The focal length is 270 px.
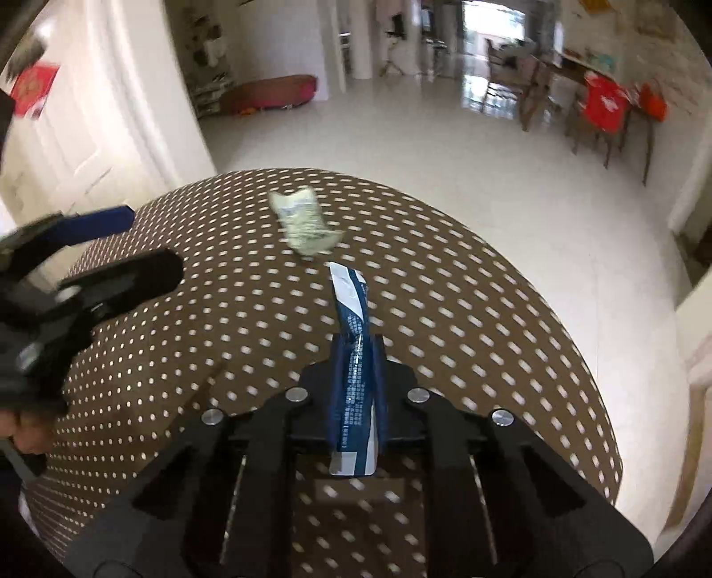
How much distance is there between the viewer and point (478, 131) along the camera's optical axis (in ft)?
6.191

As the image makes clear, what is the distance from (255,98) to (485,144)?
2.488 meters

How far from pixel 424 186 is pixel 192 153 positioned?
4.870 ft

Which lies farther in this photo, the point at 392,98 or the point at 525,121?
the point at 392,98

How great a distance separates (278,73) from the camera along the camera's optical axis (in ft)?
8.170

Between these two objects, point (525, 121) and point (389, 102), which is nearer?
point (525, 121)

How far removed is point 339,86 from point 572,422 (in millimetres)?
3491

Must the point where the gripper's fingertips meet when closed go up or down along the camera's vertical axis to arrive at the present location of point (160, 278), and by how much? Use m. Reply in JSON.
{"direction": "up", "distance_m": 0.036}

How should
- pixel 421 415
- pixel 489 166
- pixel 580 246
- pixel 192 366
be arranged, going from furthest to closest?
pixel 489 166
pixel 580 246
pixel 192 366
pixel 421 415

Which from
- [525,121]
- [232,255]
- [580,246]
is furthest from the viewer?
[525,121]

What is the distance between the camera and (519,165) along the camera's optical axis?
1546 millimetres

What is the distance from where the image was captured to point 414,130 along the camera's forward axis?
1.916 m

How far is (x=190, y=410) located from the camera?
0.384ft

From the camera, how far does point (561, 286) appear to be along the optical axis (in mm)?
953

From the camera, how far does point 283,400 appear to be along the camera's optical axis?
0.079 metres

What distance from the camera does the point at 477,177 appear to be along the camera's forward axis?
1461mm

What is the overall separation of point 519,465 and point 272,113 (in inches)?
130.04

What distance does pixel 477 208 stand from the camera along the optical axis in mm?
1285

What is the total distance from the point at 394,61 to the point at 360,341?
4.588 meters

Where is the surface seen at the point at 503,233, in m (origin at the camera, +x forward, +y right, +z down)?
(1.164, 0.696, -0.211)

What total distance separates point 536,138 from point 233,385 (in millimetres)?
2751

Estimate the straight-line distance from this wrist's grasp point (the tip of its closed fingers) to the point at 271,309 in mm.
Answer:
58

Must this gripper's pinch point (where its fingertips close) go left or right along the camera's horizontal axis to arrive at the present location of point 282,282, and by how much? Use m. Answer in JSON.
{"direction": "left", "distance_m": 0.046}

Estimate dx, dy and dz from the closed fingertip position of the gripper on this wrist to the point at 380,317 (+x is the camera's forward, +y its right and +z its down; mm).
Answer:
(14, 11, -16)

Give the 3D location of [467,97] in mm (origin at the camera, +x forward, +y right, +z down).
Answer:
(2519, 1299, -2121)

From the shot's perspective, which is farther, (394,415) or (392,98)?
(392,98)

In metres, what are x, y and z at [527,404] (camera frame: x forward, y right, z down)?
(0.105, 0.083, 0.062)
